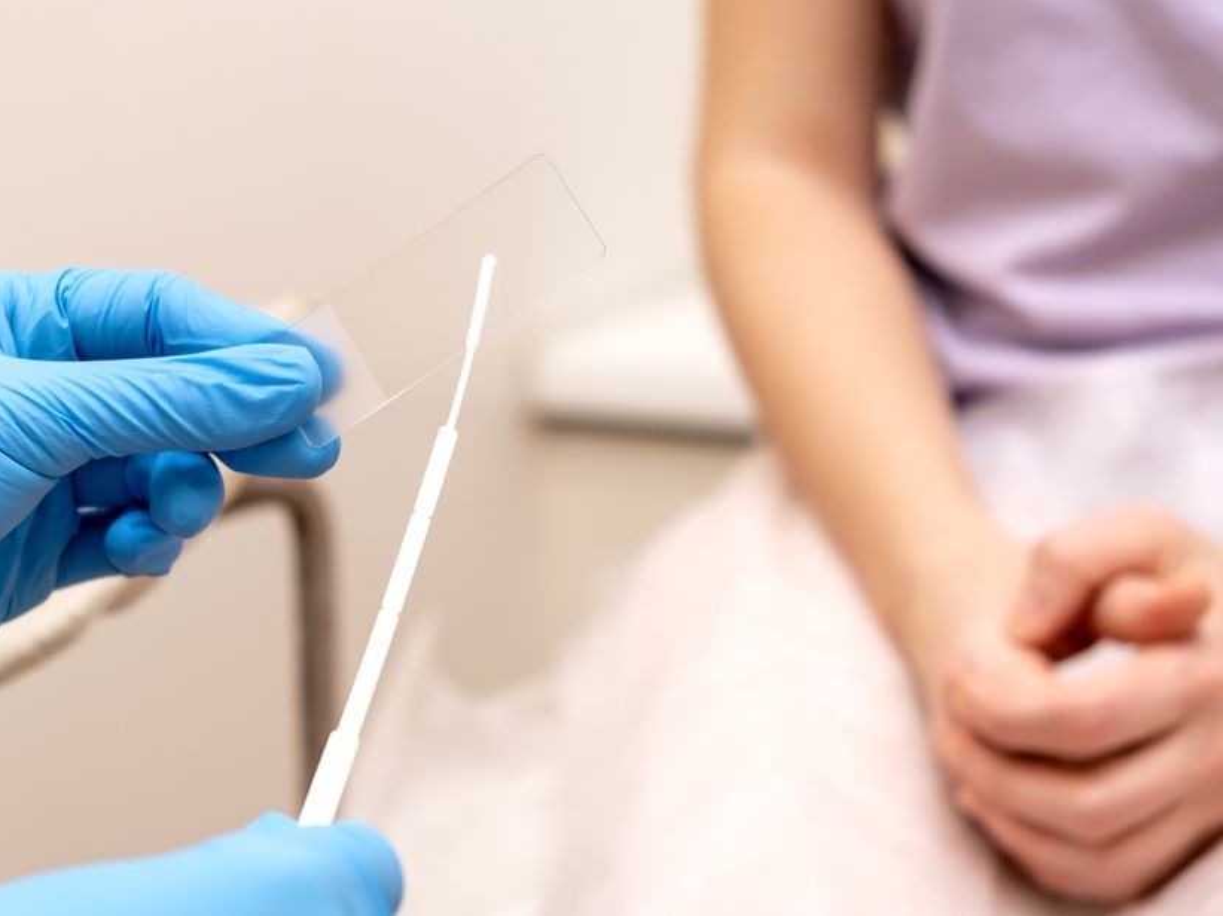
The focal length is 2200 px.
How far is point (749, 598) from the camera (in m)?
0.537
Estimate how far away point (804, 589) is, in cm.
53.8
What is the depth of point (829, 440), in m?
0.549
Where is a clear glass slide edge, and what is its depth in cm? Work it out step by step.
Position in the image: (441, 292)
Edge pixels: (301, 429), (575, 197)
Span in pixels = √((575 - 301)² + (429 - 197)²) = 359 px
Physical span ≈ 7.4 cm
Depth = focal length × physical span / span in pixels = 2200 × 7.4 / 359 = 45.3 cm
